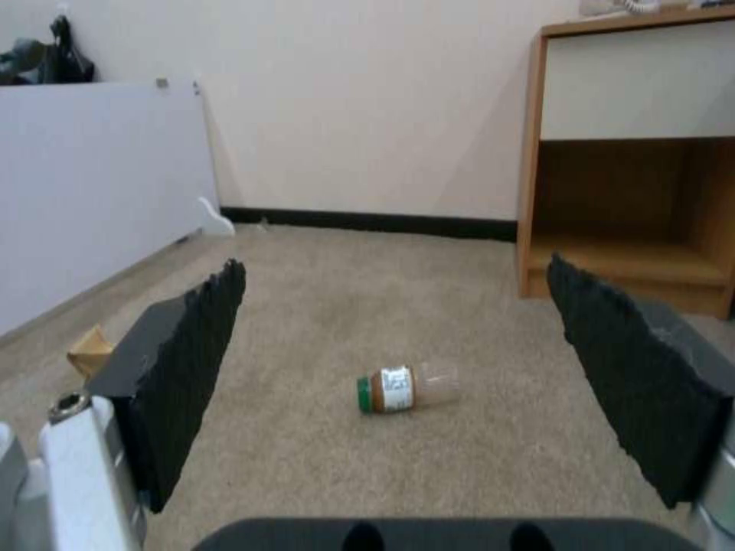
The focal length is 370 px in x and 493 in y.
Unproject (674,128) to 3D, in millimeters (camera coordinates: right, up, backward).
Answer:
(558, 196, -680)

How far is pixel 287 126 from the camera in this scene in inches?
50.28

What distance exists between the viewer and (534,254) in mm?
866

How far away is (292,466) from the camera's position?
527 mm

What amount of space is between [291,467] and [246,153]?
104.9 centimetres

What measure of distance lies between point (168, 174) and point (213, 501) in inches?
38.77

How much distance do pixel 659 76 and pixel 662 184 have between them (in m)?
0.392

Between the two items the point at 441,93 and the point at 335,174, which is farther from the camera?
the point at 335,174

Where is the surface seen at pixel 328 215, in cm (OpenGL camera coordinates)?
(-14.2, 14.9, -132.2)

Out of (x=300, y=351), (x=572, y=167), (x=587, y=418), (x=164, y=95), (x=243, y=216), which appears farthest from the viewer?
(x=243, y=216)

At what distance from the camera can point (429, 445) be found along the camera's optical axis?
0.542 metres

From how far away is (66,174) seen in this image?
0.931 meters

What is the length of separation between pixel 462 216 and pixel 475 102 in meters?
0.257

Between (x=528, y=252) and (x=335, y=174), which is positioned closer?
(x=528, y=252)

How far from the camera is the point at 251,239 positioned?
4.265ft

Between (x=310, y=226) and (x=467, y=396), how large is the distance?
34.64 inches

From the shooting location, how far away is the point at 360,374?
2.235 feet

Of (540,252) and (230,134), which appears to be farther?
(230,134)

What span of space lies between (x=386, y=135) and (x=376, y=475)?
2.812 feet

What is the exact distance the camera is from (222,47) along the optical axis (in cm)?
126.8

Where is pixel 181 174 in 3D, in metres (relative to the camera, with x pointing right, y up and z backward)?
(-0.645, 0.251, -1.276)

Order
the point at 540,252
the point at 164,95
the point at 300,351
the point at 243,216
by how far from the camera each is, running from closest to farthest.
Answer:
the point at 300,351 → the point at 540,252 → the point at 164,95 → the point at 243,216

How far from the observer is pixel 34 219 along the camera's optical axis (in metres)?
0.872
